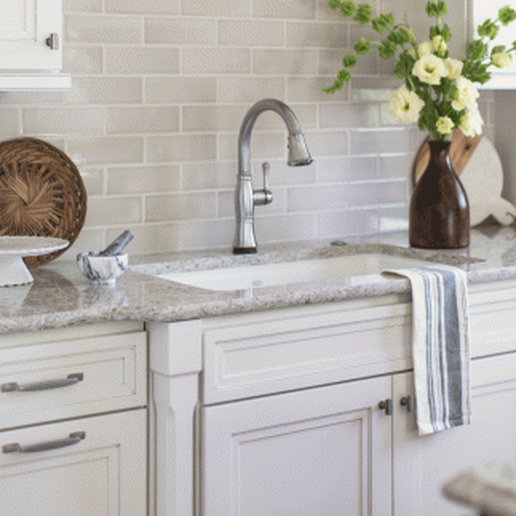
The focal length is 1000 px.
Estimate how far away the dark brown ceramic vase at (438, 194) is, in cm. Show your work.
Endpoints: (439, 140), (438, 249)
True size ≈ 30.5 cm
Apparent size = √((439 − 438)² + (249 − 140)²) = 109 px
Depth = focal length × true size ÷ apparent size = 1000 × 30.5 ÷ 109 = 279.8 cm
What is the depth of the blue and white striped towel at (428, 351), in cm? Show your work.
Endpoints: (422, 266), (458, 426)
True size ≈ 38.6 cm
Apparent size = √((458 − 422)² + (426 − 266)²) = 164 px
Depth = focal length × true size ÷ apparent size = 1000 × 38.6 ÷ 164 = 235.4 cm
